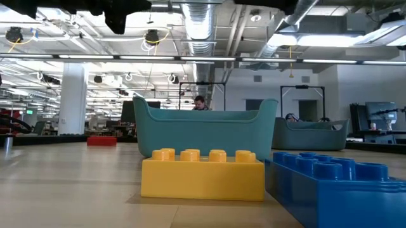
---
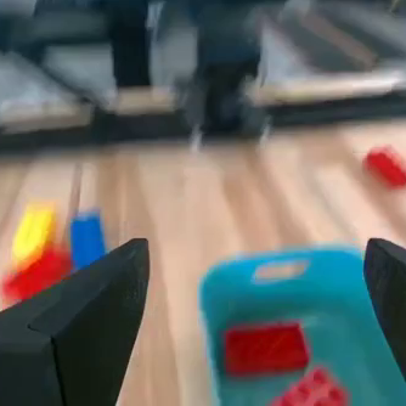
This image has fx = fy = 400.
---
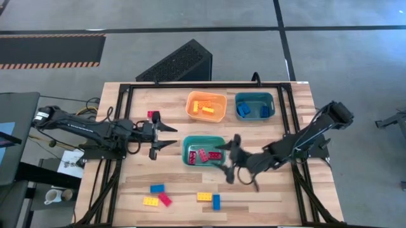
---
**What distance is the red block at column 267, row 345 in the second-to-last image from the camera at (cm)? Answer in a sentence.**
The red block at column 267, row 345 in the second-to-last image is at a depth of 31.4 cm.

